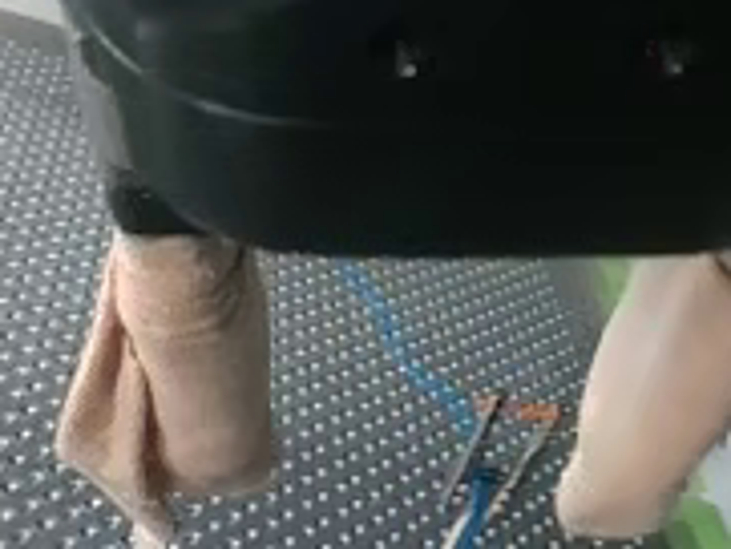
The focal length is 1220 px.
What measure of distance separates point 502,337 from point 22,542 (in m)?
0.41

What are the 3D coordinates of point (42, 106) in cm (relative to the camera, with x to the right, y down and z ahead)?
(-24.0, -12.4, 92.6)

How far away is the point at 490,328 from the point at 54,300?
0.31 m

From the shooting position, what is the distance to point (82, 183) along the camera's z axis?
33.50 inches

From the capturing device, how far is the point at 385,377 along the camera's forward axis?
778 millimetres

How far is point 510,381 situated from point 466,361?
0.03 m

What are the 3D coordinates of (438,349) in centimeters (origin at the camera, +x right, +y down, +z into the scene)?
(4.9, 5.1, 82.8)

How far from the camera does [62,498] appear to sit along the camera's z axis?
1.946ft

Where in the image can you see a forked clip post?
(486,454)

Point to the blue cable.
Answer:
(413, 377)

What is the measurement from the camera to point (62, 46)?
102.9 centimetres

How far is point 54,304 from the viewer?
2.372ft

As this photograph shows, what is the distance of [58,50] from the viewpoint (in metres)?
1.02

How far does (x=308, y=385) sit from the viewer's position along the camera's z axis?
74.1 cm

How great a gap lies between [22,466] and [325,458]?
170 millimetres

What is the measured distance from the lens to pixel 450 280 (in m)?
0.92
